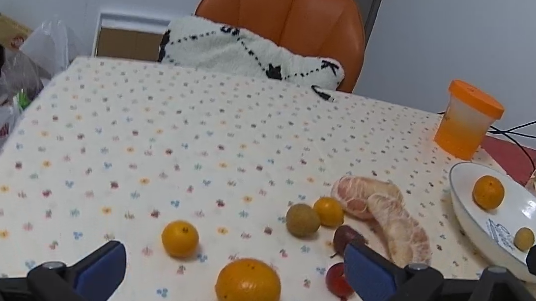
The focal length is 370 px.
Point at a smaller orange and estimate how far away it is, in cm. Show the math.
Location: (180, 238)
Opposite edges: (177, 220), (183, 260)
Size in the image = sqrt((183 - 177)^2 + (260 - 220)^2) = 40 px
Real size: about 2.7 cm
Depth = focal length * real size / size in the image = 370 * 2.7 / 40 = 25.0 cm
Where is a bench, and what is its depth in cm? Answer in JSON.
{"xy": [142, 145], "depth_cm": 34.4}
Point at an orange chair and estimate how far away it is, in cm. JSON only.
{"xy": [282, 14], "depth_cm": 97.3}
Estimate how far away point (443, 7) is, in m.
1.24
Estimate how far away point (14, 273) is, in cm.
19.1
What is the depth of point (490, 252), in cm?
28.3
